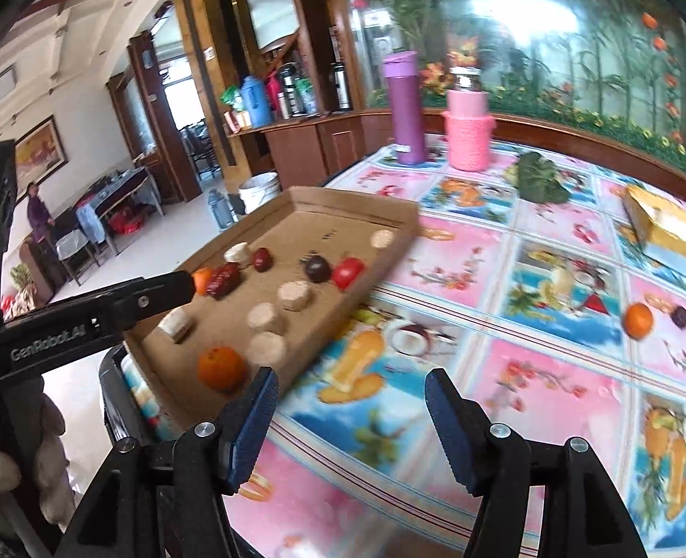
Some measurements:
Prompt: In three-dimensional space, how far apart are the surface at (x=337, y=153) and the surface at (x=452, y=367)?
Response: 152.6 centimetres.

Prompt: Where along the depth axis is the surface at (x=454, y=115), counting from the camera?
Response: 40.2 centimetres.

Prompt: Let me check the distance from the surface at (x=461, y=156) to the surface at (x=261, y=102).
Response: 157.7 centimetres.

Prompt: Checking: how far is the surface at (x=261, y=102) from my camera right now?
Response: 151.5 centimetres.

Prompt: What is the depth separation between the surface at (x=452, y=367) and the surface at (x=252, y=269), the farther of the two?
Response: 13.2 centimetres.

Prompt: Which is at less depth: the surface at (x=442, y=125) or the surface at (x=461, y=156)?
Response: The surface at (x=461, y=156).

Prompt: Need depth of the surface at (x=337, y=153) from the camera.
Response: 150.4 centimetres.

